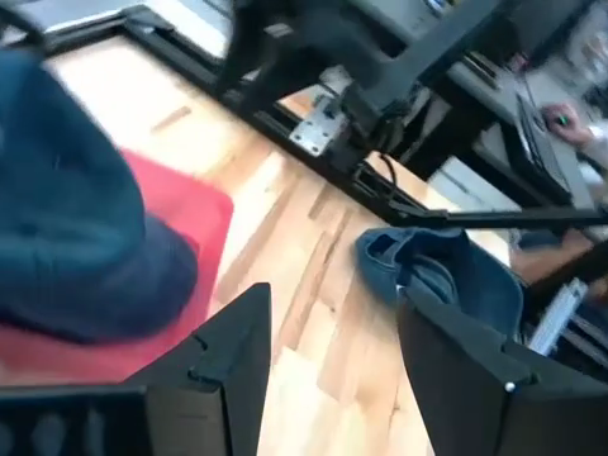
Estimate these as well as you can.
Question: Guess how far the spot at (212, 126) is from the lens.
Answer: 55.2 centimetres.

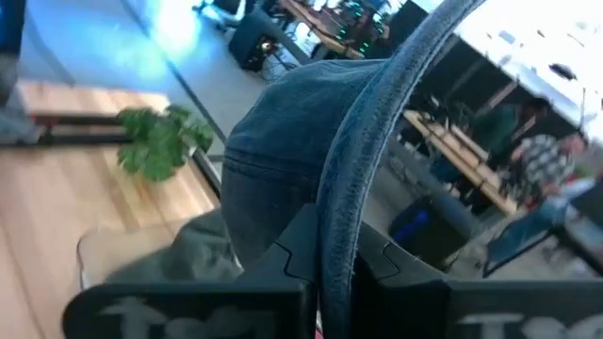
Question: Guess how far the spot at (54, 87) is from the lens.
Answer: 62.5 centimetres.

